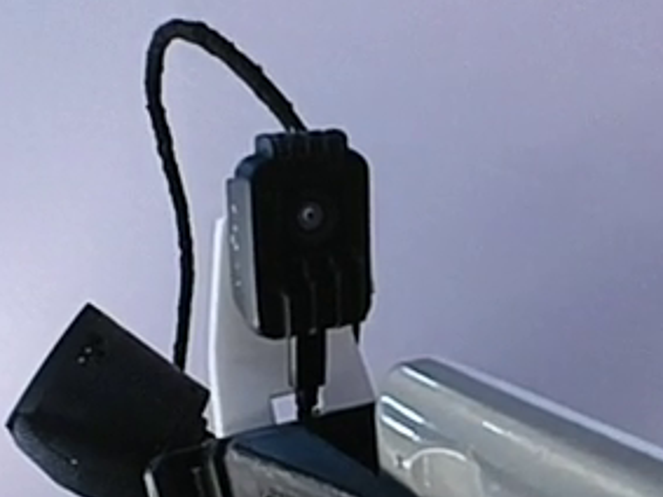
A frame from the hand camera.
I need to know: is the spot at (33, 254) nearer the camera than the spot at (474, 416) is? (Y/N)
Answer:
N
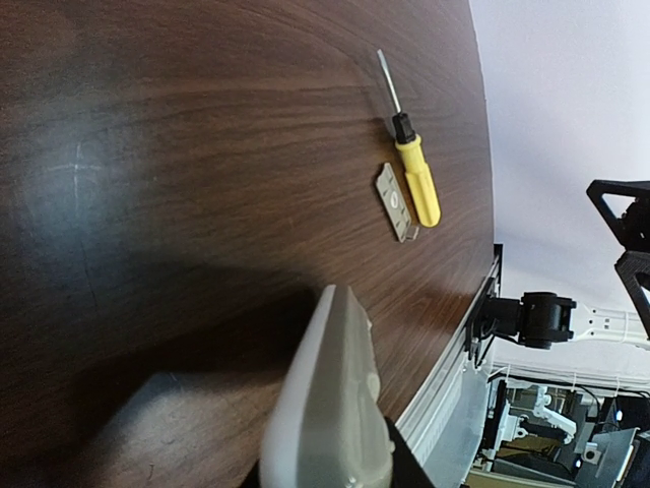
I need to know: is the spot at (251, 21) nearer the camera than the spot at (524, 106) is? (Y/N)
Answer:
Y
